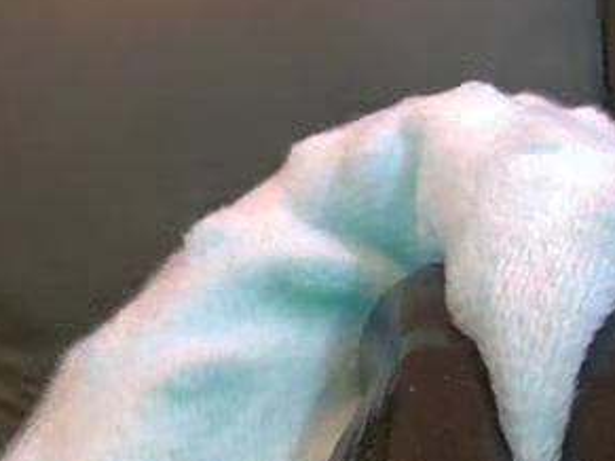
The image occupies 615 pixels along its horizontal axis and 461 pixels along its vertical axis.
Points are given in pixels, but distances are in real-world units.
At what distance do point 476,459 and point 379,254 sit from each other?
5.1 cm

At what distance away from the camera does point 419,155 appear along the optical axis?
0.363 feet

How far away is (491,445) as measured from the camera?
62mm

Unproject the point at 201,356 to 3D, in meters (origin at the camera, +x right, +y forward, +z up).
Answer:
(-0.012, 0.099, -0.014)

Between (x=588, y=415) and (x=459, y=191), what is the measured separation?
3.7 cm

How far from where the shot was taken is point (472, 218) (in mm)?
85

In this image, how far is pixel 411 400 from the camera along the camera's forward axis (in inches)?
2.62

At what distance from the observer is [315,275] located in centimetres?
10.8

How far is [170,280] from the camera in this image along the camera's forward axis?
116 mm

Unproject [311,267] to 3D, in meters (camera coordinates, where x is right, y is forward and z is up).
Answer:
(0.001, 0.109, -0.005)

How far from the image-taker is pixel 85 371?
0.11 metres

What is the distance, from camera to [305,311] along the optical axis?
0.351 feet

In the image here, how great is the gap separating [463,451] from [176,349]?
4.8 cm

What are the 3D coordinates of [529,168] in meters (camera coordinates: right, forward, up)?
(0.023, 0.087, 0.007)

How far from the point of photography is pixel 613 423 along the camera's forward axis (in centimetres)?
6.1
